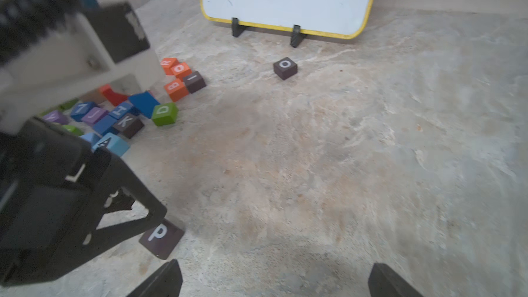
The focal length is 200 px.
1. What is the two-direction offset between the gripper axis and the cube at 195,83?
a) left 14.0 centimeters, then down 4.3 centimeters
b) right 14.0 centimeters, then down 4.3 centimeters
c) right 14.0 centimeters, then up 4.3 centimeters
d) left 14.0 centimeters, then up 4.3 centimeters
d)
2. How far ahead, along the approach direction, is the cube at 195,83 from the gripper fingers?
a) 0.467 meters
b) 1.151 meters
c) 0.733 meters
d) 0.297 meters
d)
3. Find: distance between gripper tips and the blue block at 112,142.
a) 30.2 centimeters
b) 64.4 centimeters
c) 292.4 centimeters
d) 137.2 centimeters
a)
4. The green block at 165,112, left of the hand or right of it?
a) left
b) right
a)
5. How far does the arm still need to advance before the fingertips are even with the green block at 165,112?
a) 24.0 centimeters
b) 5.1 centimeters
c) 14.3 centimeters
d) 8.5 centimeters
a)
